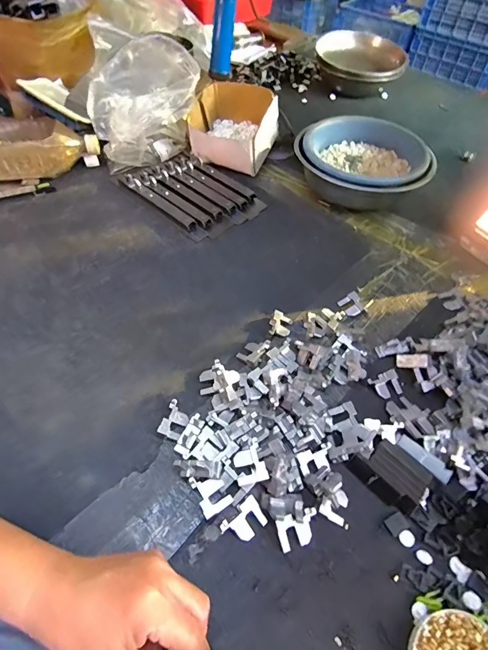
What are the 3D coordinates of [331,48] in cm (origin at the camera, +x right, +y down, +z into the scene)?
(20.7, -65.2, 83.1)

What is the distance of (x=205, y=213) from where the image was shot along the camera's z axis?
551 millimetres

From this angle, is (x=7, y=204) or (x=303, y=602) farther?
(x=7, y=204)

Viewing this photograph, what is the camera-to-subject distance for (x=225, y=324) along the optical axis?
1.427 feet

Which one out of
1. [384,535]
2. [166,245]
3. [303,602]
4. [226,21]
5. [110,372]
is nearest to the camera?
[303,602]

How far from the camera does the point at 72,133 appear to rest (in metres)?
0.60

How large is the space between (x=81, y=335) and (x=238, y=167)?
405 mm

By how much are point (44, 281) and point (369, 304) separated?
1.392ft

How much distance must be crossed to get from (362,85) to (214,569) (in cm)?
97.2

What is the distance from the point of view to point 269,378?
0.36 metres

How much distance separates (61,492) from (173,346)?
175mm

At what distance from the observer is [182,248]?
513mm

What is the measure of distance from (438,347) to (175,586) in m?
0.35

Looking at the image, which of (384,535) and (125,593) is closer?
(125,593)

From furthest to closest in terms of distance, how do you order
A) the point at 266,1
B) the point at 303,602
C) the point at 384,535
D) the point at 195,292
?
1. the point at 266,1
2. the point at 195,292
3. the point at 384,535
4. the point at 303,602

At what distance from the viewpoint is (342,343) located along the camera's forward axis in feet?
1.36

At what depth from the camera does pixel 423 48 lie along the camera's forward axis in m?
2.01

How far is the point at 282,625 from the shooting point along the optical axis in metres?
0.26

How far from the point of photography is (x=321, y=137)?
2.056ft

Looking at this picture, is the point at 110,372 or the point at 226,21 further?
the point at 226,21

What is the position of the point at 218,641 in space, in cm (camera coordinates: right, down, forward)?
(-1.9, 22.9, 25.4)

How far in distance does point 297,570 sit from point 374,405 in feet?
0.58

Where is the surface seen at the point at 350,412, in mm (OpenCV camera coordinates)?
(109, 90, 360)
